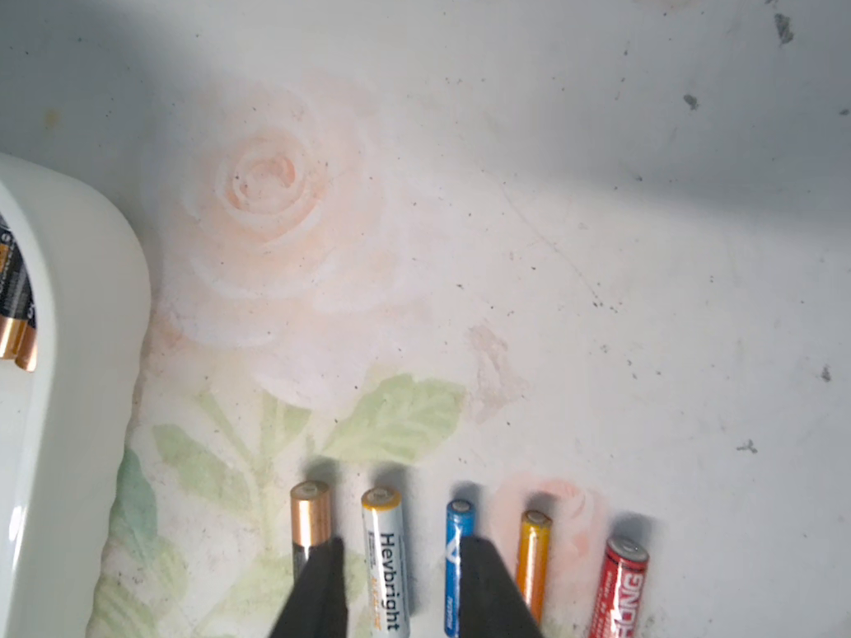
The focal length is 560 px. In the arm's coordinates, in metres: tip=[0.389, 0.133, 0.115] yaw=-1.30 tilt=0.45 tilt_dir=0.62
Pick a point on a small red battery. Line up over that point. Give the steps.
Small red battery: pixel (619, 594)
Where the gripper would land: (434, 382)
Offset right in the image ≈ 0.062 m
Offset up in the image ≈ -0.059 m
Image right, in the arm's axes = (cos(yaw), sin(yaw)) = (cos(-1.30), sin(-1.30)) = (0.267, -0.964)
Image up, in the arm's axes = (-sin(yaw), cos(yaw)) = (0.964, 0.267)
Move = offset right × image right + offset up × image up = 0.062 × (0.267, -0.964) + (-0.059) × (0.964, 0.267) = (-0.040, -0.076) m
New position = tip + move = (0.389, 0.133) + (-0.040, -0.076) = (0.349, 0.057) m
Length of the move = √((-0.040)² + (-0.076)²) = 0.086 m
Lined up before moving (within 0.02 m)? 0.086 ≥ 0.02, so no
